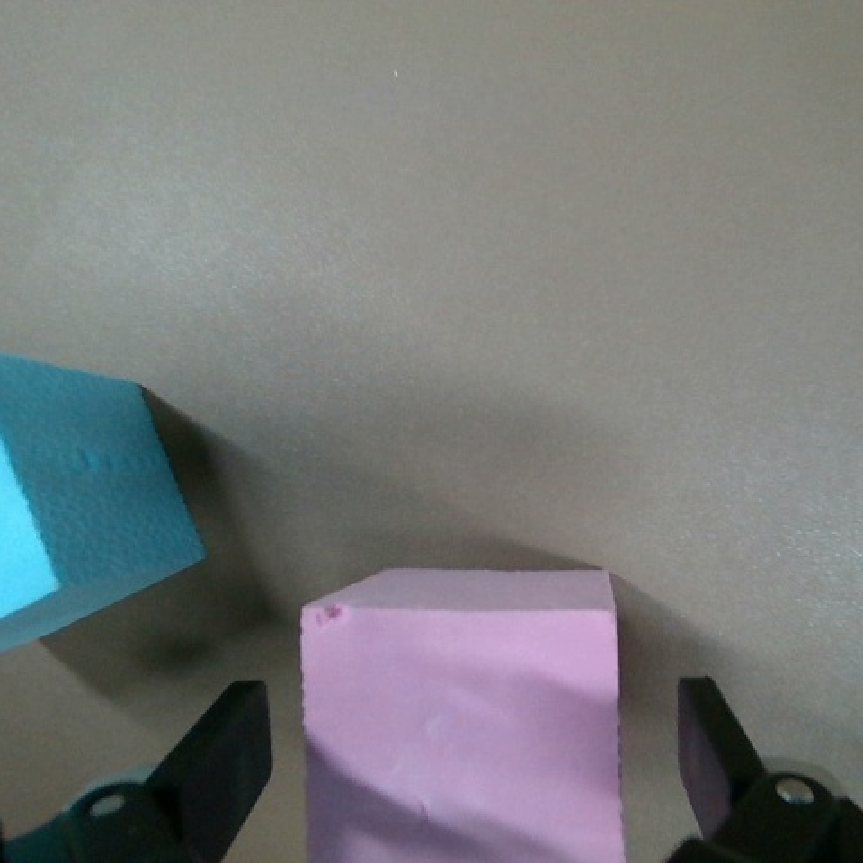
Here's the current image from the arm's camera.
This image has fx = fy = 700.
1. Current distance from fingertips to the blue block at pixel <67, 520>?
around 10.2 cm
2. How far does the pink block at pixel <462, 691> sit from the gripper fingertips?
around 3.1 cm
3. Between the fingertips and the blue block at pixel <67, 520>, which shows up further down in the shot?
the fingertips
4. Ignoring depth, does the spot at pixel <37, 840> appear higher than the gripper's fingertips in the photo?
no
